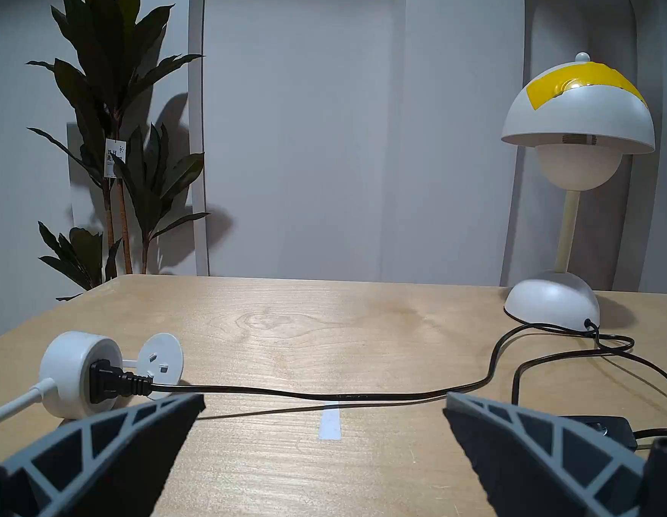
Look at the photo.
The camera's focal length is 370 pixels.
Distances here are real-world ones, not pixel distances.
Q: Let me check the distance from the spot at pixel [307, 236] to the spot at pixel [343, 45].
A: Looks like 2.7ft.
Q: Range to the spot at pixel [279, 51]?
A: That's 5.0ft.
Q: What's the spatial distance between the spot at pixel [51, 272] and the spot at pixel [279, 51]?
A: Roughly 4.6ft in a straight line.
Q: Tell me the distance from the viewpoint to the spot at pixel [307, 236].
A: Its depth is about 5.5ft.
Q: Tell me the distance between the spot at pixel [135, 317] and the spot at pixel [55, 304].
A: Somewhere around 5.3ft.
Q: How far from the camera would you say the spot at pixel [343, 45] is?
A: Estimated at 5.0ft.
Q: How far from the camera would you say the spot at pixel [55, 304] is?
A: 5.3ft, roughly.
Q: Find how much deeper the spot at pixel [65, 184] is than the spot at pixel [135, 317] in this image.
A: About 3.6ft.
